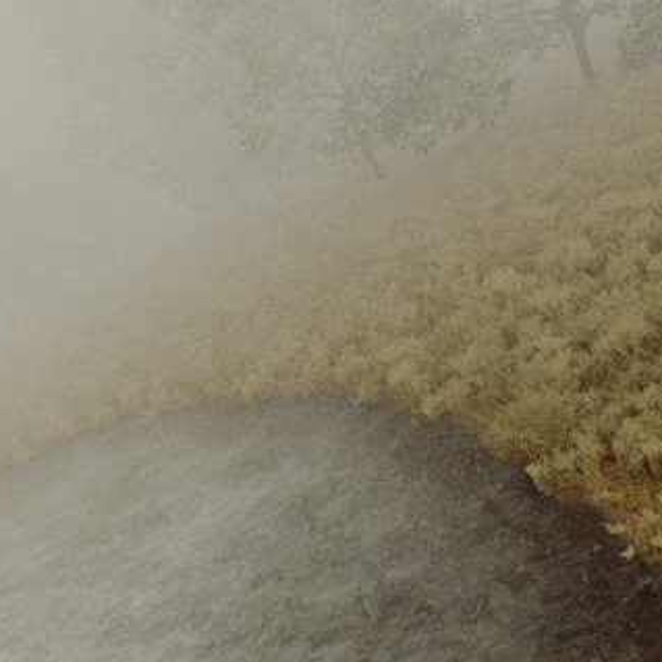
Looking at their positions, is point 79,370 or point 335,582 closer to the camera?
point 335,582

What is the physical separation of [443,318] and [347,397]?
6.55 feet

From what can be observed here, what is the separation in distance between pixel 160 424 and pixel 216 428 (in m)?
2.16

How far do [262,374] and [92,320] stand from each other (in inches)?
745

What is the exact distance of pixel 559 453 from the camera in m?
6.64

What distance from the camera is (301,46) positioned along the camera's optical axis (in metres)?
22.0

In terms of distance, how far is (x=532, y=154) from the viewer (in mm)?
18489

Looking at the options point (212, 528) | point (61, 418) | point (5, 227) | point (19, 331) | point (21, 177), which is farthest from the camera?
point (21, 177)

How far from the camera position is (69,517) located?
12.0 m

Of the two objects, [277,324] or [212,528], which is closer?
[212,528]

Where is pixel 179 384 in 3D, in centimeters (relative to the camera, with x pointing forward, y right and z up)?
(1527, -344, -112)

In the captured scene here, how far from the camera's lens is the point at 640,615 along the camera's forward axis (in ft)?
17.4

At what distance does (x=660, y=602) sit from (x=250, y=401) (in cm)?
795

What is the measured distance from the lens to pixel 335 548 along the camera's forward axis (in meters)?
7.73

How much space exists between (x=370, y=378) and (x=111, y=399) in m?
8.57

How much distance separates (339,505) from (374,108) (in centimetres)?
1802

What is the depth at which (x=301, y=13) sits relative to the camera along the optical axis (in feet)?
83.3

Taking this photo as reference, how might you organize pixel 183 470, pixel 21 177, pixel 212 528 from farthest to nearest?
1. pixel 21 177
2. pixel 183 470
3. pixel 212 528

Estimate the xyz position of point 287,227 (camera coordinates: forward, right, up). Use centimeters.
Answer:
(2571, -175, 416)

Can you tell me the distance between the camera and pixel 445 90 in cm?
2307

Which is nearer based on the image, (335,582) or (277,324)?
(335,582)

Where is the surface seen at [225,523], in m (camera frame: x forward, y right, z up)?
(9.32, -1.42, -2.46)
